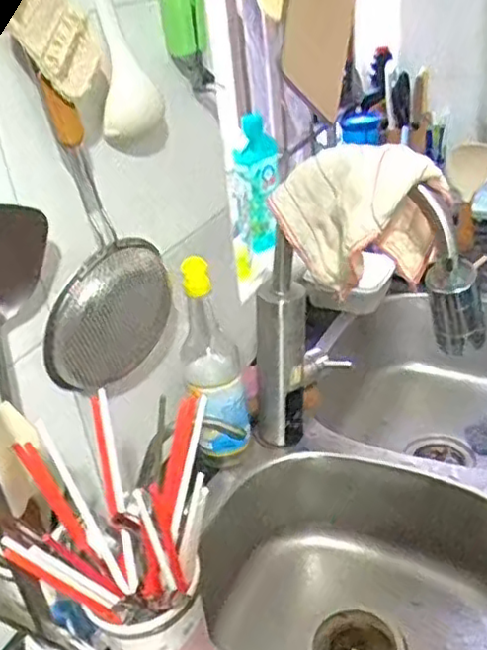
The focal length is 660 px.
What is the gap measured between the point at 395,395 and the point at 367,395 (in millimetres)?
50

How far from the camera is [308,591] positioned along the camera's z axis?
83.7 cm

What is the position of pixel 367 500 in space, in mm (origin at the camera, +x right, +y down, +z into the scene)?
(157, 221, 821)

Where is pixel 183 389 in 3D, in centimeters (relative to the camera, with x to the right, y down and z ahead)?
(-7.0, 7.6, 77.7)

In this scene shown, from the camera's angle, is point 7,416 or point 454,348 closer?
point 7,416

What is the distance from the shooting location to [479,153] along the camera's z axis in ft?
4.084

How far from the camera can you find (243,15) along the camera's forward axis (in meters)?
1.050

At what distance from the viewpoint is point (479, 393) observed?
1135 millimetres

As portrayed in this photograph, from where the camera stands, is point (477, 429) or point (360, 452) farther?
point (477, 429)

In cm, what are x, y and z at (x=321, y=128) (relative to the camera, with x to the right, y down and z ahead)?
(15.7, -39.1, 134.2)

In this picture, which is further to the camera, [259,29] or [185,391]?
[259,29]

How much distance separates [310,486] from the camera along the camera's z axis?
0.832 m

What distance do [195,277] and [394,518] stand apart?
39.0 centimetres

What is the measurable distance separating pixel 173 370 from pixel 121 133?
26.7 cm

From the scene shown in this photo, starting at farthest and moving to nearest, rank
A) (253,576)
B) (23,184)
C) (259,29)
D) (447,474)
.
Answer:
(259,29) > (253,576) > (447,474) > (23,184)

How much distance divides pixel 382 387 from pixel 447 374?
0.118 metres

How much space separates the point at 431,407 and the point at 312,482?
0.425 metres

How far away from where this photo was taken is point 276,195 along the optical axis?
2.264 feet

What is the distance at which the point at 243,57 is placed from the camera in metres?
1.072

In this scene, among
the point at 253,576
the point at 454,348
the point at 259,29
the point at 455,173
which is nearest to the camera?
the point at 454,348

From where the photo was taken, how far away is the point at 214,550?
0.849 meters

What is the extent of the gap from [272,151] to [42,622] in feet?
2.590

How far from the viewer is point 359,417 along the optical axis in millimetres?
1185
